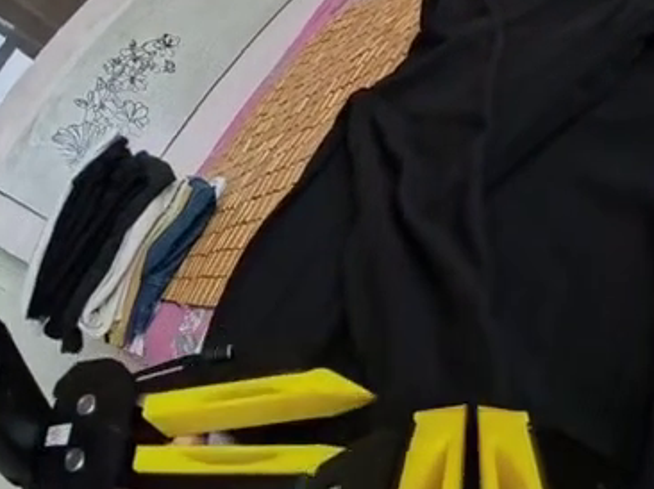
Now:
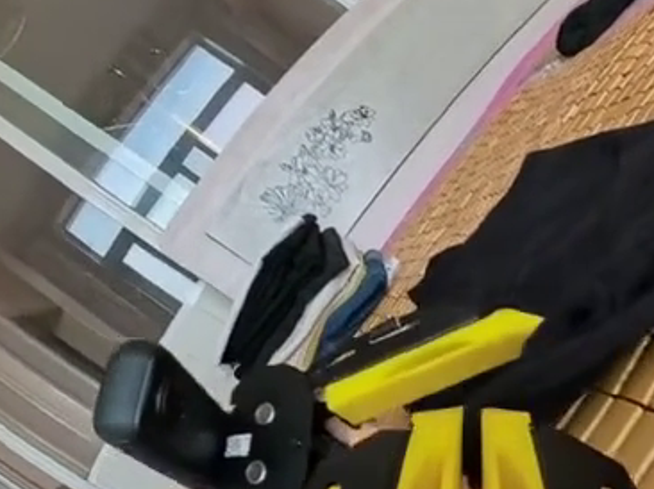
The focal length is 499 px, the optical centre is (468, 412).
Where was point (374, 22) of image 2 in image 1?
out of view
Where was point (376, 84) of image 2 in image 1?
[181, 12]
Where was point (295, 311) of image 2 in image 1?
[113, 241]
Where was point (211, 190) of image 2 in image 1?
out of view
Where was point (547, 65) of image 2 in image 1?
out of view
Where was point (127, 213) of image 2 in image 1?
out of view
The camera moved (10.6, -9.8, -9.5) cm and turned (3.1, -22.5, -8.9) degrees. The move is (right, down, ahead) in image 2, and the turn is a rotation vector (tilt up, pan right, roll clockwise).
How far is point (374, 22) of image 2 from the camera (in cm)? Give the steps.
In image 1: out of view, so can't triangulate
Depth by eye ≈ 119.4 cm
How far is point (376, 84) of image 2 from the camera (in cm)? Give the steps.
In image 1: (181, 12)
Lens distortion: too large to triangulate
Depth by eye ≈ 124.2 cm
